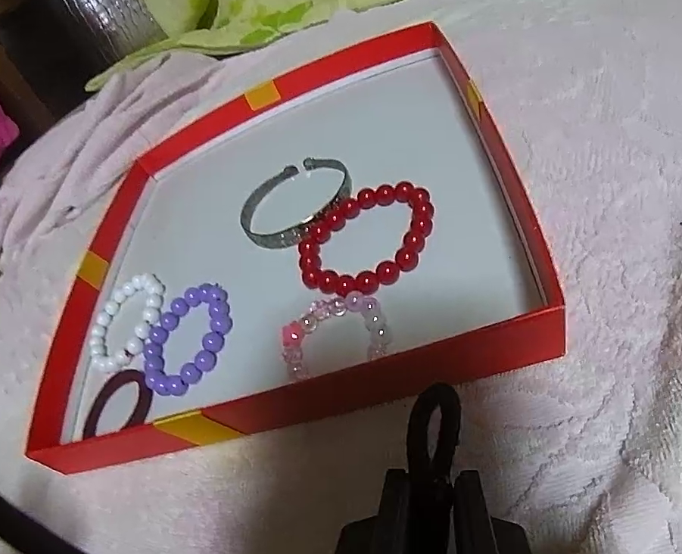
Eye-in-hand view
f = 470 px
The vector from the surface at (300, 99) to the surface at (641, 35) has a length of 26.4 cm.
The distance of the surface at (652, 154) from the surface at (433, 217) is about 11.6 cm.
Looking through the camera, the surface at (300, 99) is about 34.1 cm away.
Of the surface at (575, 282) and the surface at (641, 35), the lower depth value goes to the surface at (575, 282).
The actual distance between the surface at (543, 298) and the surface at (575, 282) is close to 1.9 cm.
For the surface at (543, 298) versus the surface at (291, 97), closer to the camera is the surface at (543, 298).
The surface at (433, 217) is at a depth of 20.5 cm.
